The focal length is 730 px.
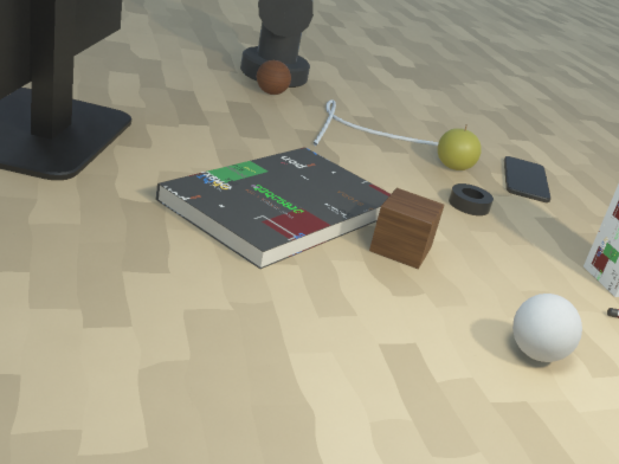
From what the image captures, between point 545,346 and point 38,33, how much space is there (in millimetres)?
643

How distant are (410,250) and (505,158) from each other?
0.441 metres

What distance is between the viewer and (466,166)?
3.556ft

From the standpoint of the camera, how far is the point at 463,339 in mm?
719

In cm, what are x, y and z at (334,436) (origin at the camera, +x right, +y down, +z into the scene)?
(2.0, 16.0, 57.3)

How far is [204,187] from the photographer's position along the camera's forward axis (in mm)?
852

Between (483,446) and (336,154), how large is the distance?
57.1 centimetres

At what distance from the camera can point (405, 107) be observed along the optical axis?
1.328 meters

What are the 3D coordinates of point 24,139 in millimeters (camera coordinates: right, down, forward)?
(-330, -109, 899)

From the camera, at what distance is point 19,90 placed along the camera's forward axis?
1.021m

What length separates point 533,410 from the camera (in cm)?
64.1

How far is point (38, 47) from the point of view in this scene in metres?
0.861

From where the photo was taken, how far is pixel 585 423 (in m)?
0.637
